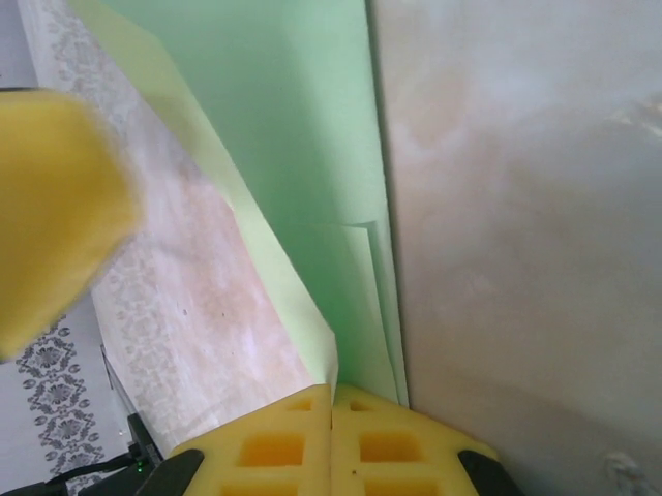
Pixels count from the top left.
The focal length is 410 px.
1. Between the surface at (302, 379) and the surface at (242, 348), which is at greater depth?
the surface at (242, 348)
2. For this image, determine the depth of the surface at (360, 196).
7.6 cm
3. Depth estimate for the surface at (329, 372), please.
9.6 cm
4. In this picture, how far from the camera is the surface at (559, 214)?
4.9 cm
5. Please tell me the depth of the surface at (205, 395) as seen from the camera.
19.4 cm
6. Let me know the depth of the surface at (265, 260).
11.2 cm
